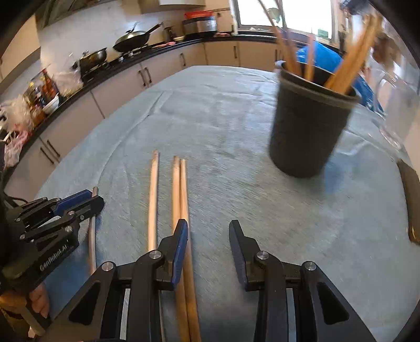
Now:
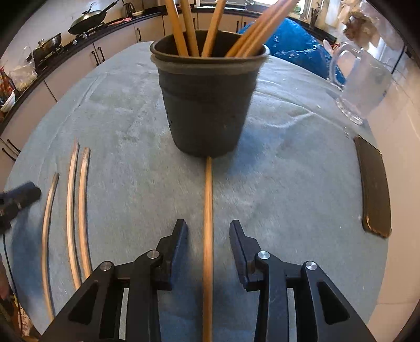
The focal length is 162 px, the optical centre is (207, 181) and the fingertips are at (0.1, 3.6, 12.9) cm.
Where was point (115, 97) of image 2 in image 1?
[193, 113]
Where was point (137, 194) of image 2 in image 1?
[246, 209]
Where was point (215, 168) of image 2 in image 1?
[312, 188]
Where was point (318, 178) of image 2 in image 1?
[379, 196]
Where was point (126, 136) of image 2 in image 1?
[220, 151]
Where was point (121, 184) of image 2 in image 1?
[223, 197]
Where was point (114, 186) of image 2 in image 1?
[215, 199]
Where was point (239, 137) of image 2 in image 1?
[325, 162]
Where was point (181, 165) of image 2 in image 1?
[284, 183]
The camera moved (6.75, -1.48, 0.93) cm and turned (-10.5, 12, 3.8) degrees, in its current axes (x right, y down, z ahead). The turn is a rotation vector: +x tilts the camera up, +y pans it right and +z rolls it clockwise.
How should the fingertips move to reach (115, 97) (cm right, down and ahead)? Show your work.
Same point in image 1: (193, 113)
Lens distortion: too large to triangulate
Estimated depth ≈ 19.9 cm
Right of the camera ≈ -14.4 cm
Down from the camera ≈ -13.3 cm
From the fingertips = (right, down, depth) - fingertips = (-14.4, -13.3, 19.9) - (0.1, 3.6, 12.9) = (-14.5, -16.9, 7.0) cm
Would closing now pinch that exact spot? no
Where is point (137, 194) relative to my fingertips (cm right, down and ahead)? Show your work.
Same point in image 1: (246, 209)
Lens distortion: too large to triangulate
Estimated depth ≈ 13.5 cm
Right of the camera ≈ -6.2 cm
Down from the camera ≈ 1.2 cm
From the fingertips = (right, down, depth) - fingertips = (-6.2, 1.2, 13.5) - (0.1, 3.6, 12.9) = (-6.3, -2.4, 0.6) cm
Would closing now pinch that exact spot? no
